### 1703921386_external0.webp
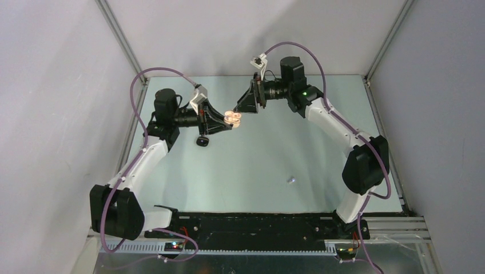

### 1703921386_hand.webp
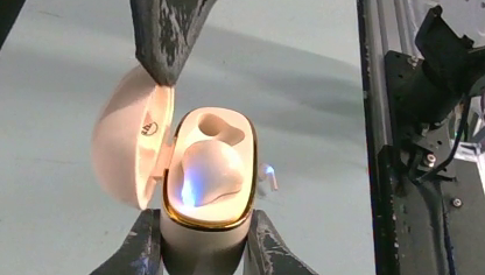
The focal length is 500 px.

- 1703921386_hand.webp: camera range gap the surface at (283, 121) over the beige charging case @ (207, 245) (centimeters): 45.8
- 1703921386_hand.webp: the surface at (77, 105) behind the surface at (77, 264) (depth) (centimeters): 10.2
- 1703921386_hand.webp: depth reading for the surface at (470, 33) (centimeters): 50.3
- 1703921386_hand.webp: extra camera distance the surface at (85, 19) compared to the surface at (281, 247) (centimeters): 47.6
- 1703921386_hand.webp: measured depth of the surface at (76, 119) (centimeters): 49.5
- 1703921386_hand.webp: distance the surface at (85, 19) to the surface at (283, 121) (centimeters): 26.2
